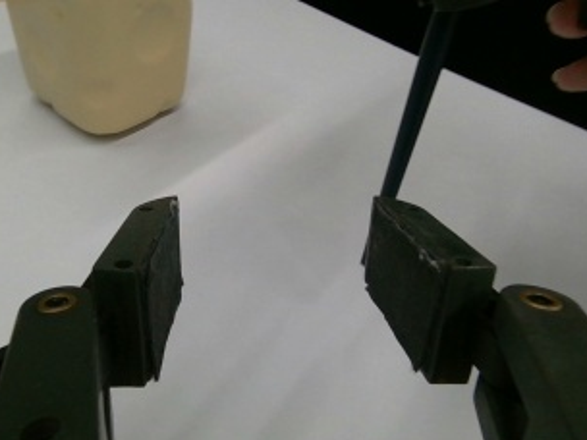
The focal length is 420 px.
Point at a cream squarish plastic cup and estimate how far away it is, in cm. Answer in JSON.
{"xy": [103, 47], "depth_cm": 21.3}
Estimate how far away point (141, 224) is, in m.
0.092
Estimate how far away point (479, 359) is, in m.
0.077
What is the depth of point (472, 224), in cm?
27.3
